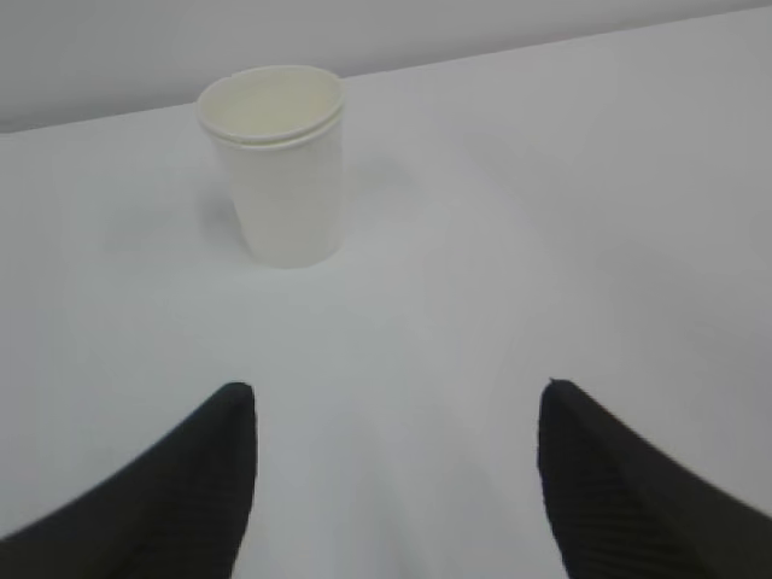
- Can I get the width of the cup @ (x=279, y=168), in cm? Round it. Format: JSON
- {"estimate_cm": 6}
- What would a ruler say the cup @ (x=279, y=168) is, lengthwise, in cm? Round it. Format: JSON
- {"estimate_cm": 10}
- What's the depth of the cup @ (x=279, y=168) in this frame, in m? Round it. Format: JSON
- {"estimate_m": 0.27}
